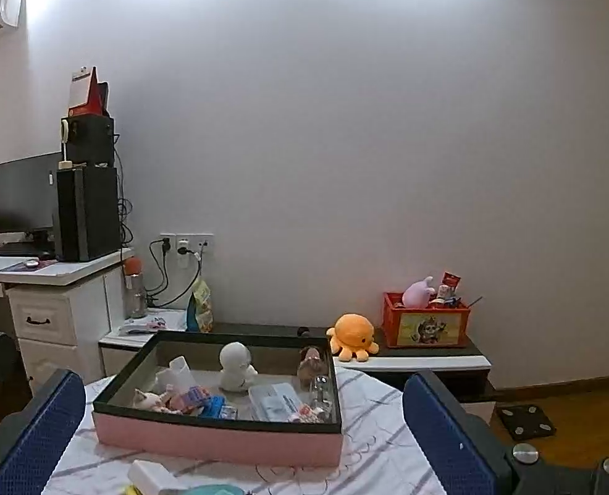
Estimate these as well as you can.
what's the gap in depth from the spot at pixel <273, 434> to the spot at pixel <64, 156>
~0.89 meters
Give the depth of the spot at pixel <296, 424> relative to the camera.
~0.36 meters
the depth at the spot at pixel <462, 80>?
~1.45 meters
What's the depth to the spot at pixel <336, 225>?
~1.55 meters
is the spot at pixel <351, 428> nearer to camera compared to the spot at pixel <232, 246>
yes
